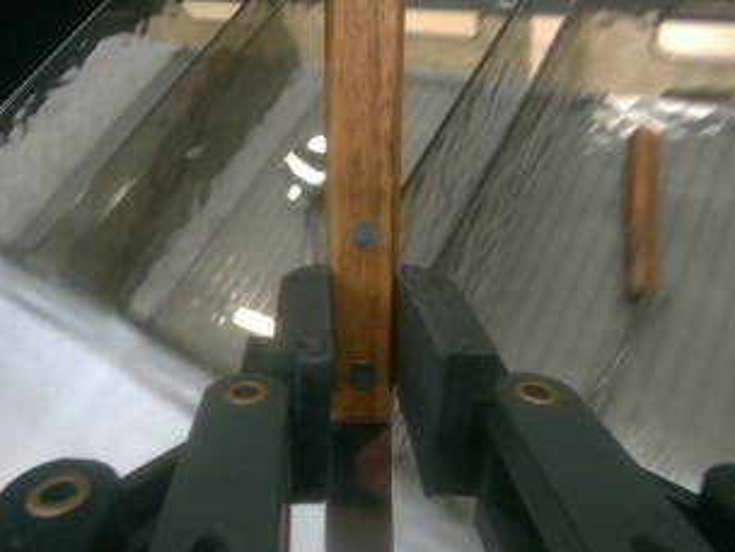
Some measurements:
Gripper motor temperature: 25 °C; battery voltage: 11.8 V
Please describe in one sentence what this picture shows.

A dark gripper holds a wooden-handled utensil with a metal lower part above a clear, divided tray, in which another utensil with a wooden handle lies to the right.

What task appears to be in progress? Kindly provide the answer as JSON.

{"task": "picking up or placing a wooden-handled utensil at a clear divided tray"}

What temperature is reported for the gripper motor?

25 °C

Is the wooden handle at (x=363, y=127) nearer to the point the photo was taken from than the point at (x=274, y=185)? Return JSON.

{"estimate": true}

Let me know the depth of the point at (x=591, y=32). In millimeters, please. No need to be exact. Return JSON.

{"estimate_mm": 300}

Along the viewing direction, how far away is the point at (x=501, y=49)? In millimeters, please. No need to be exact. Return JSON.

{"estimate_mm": 274}

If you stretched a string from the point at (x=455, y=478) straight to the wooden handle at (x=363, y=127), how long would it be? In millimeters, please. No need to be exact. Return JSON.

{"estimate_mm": 56}

